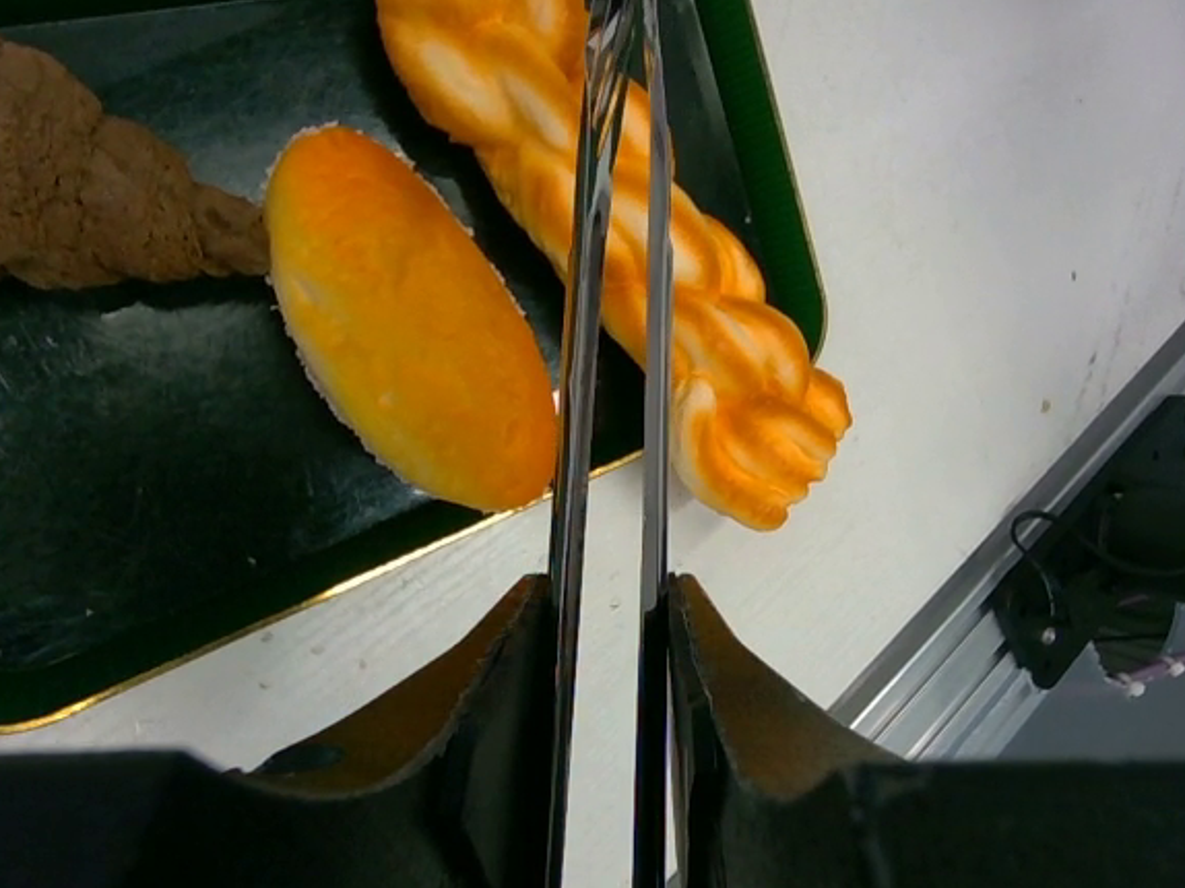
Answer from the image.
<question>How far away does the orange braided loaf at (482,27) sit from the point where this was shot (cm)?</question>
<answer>24.5 cm</answer>
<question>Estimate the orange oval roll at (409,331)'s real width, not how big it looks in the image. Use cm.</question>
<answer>5.9 cm</answer>
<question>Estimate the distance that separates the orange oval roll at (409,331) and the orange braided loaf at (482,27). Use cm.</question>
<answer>10.3 cm</answer>
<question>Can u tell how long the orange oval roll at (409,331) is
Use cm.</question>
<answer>11.2 cm</answer>
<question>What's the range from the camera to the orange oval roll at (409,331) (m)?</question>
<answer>0.214 m</answer>
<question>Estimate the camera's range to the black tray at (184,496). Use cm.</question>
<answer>23.7 cm</answer>
